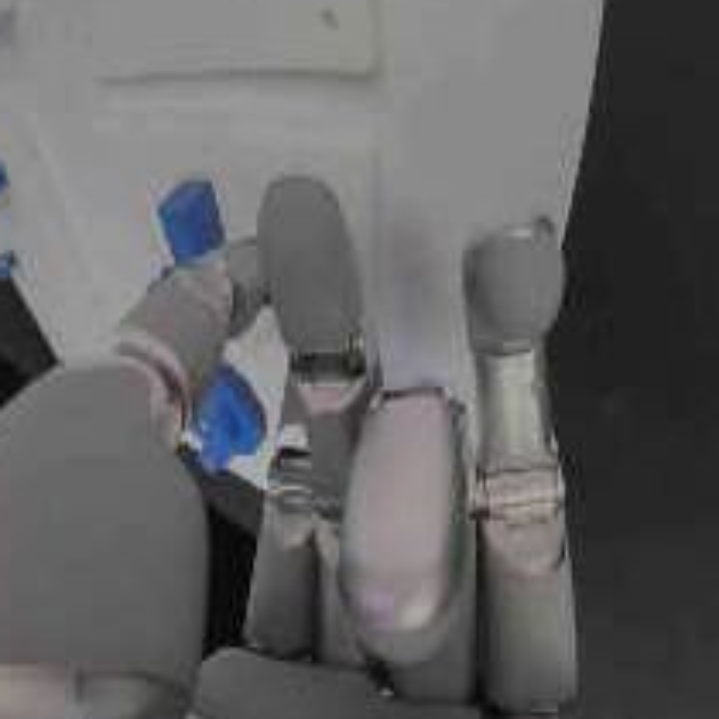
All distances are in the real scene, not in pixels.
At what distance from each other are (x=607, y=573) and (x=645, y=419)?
3.44 inches

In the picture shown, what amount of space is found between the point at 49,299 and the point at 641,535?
0.367 meters

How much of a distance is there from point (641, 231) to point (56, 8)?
0.194m

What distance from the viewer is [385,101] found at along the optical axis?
11.5cm

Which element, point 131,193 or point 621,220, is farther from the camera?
point 131,193

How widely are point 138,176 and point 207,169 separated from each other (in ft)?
0.135

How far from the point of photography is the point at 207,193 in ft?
0.464

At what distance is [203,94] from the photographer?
13.1 centimetres

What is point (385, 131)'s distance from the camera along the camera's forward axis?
121mm

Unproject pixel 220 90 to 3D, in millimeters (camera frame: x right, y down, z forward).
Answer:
(-39, -66, 129)

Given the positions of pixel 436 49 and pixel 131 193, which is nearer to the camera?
pixel 436 49

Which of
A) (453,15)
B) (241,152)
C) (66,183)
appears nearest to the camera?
(453,15)

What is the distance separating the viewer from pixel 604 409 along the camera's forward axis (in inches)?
5.99

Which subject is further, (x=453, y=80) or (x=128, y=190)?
(x=128, y=190)

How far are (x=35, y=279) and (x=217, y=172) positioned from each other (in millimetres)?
211

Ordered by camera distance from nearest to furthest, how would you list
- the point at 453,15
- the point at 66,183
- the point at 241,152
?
the point at 453,15
the point at 241,152
the point at 66,183

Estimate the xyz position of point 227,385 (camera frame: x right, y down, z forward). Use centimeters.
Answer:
(-6.3, 1.0, 21.6)

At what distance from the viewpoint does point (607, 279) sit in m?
0.125

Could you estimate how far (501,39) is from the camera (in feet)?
0.313

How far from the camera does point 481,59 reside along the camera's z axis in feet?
0.329

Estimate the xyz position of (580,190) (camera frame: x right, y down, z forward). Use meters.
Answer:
(0.058, -0.034, 0.114)

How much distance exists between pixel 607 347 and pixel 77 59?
200 mm

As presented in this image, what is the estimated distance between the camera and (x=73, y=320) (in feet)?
0.941
